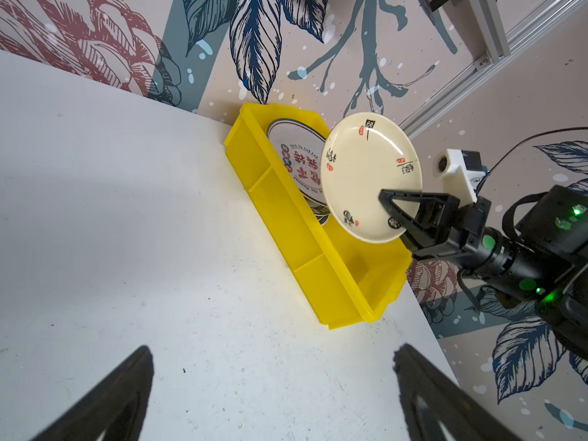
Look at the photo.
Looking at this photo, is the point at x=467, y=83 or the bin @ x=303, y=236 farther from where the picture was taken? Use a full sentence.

Looking at the point at x=467, y=83 and the bin @ x=303, y=236, the one further back is the point at x=467, y=83.

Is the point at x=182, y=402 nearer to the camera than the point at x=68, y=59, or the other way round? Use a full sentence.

Of the point at x=68, y=59 and the point at x=182, y=402, the camera is closer to the point at x=182, y=402.

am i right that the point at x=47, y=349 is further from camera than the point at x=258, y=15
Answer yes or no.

No.

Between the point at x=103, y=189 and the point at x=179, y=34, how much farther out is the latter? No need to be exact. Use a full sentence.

Relative to the point at x=103, y=189, the point at x=179, y=34 is further back by 78 millimeters.

